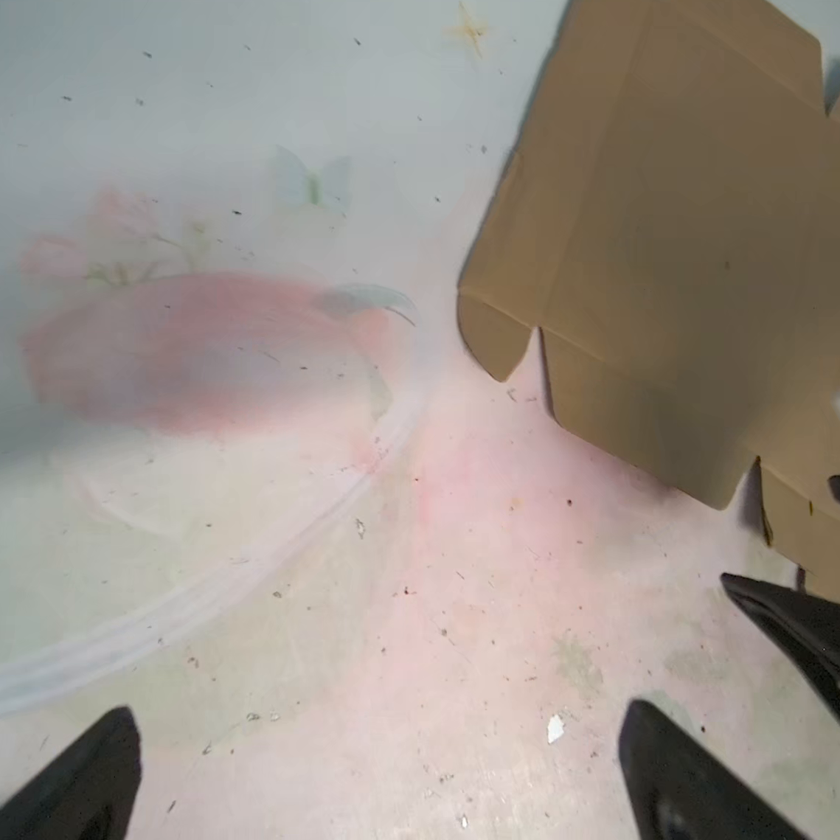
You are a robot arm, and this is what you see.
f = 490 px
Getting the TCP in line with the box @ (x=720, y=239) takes 0.23 m to the right and 0.05 m up.
